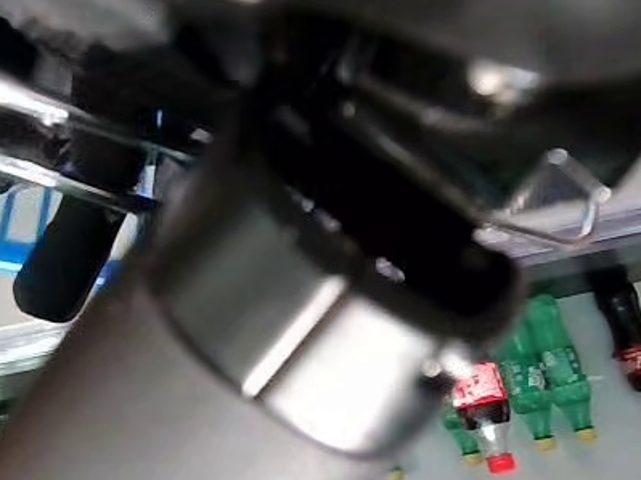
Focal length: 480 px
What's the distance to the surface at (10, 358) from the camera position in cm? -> It's about 48.6 centimetres away.
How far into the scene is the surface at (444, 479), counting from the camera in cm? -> Looks like 67.9 centimetres.
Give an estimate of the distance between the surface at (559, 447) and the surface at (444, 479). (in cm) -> It comes to 17.9 centimetres.
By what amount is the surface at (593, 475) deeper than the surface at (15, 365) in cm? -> Estimated 19.0 centimetres.
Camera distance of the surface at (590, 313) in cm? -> It's roughly 78.0 centimetres from the lens.
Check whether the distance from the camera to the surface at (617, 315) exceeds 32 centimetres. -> Yep.
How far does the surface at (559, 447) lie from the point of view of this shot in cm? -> 69.5 centimetres, roughly.
